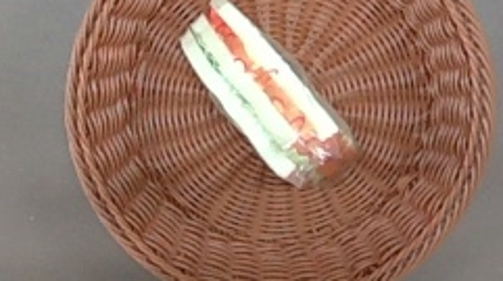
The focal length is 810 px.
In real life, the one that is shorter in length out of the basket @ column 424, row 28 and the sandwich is the sandwich.
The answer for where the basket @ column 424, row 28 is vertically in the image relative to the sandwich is up.
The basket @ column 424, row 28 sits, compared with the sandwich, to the right in the photo.
